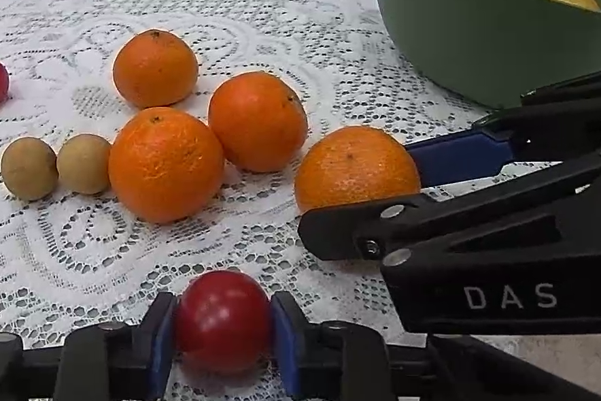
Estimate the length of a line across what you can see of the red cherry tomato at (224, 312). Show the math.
Physical size ≈ 3.1 cm
Edges: (224, 270), (224, 376)
Apparent size = 376 - 270 = 106 px
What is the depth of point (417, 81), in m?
0.287
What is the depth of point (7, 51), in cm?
34.2
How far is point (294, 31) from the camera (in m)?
0.337
